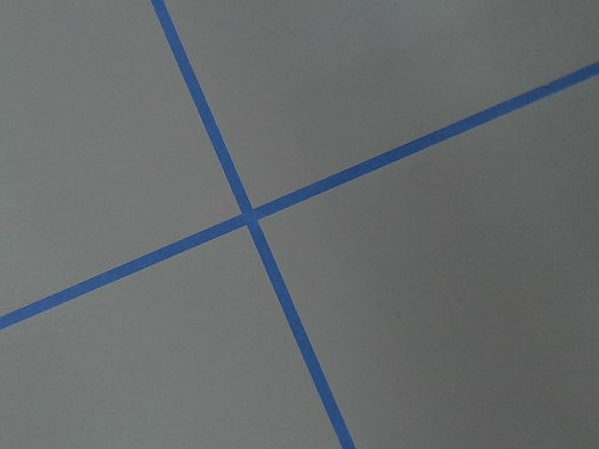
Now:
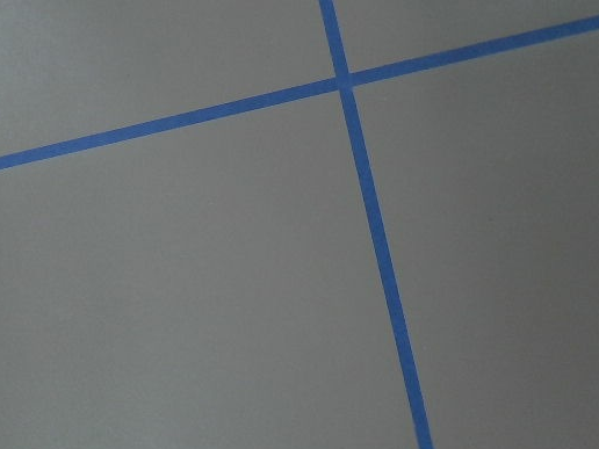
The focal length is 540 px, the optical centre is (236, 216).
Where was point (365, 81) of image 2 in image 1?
[268, 213]
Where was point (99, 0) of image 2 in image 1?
[16, 179]
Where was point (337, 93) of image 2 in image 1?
[245, 228]
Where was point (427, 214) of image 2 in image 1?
[345, 321]
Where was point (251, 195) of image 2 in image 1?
[187, 333]
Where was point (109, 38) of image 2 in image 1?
[31, 212]
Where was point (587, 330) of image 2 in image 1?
[502, 398]
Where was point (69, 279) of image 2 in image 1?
[31, 443]
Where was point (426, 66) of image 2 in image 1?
[318, 191]
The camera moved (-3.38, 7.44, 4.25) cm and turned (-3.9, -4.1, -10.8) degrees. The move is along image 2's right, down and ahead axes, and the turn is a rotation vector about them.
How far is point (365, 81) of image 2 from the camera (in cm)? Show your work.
Same point in image 1: (268, 213)
Lens distortion: small
Corrected for the turn = (268, 213) rotated by (3.9, 4.1, 10.8) degrees = (310, 186)
Disparity in y = 186 - 81 = 105 px
Pixels from centre = 186 - 216 = -30 px
Depth = (focal length * move down - pixels from centre * move ahead) / disparity = (540 * 7.44 - (-30) * 4.25) / 105 = (4017.6 - (-127.5)) / 105 = 4145.1 / 105 = 39.5 cm
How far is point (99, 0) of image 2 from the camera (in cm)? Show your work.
Same point in image 1: (16, 179)
Lens distortion: small
Corrected for the turn = (16, 179) rotated by (3.9, 4.1, 10.8) degrees = (72, 107)
Disparity in y = 107 - 0 = 107 px
Pixels from centre = 107 - 216 = -109 px
Depth = (focal length * move down - pixels from centre * move ahead) / disparity = (540 * 7.44 - (-109) * 4.25) / 107 = (4017.6 - (-463.25)) / 107 = 4480.85 / 107 = 41.9 cm
